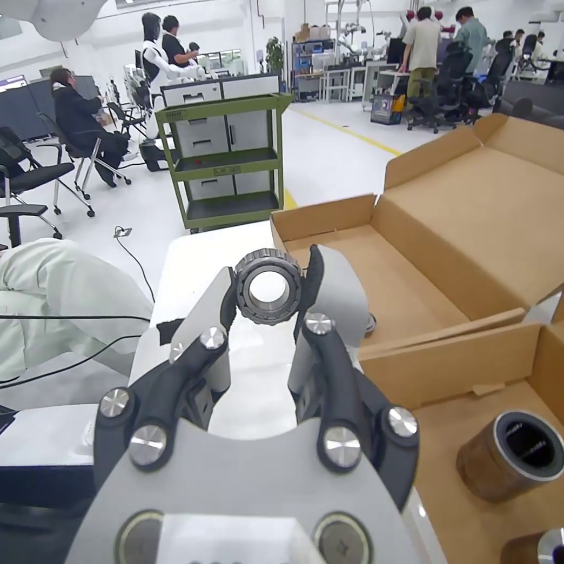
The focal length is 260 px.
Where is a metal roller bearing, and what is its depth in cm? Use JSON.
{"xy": [259, 261], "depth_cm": 12.2}
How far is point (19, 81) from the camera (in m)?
4.392
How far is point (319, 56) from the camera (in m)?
4.543
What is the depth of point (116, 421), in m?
0.066
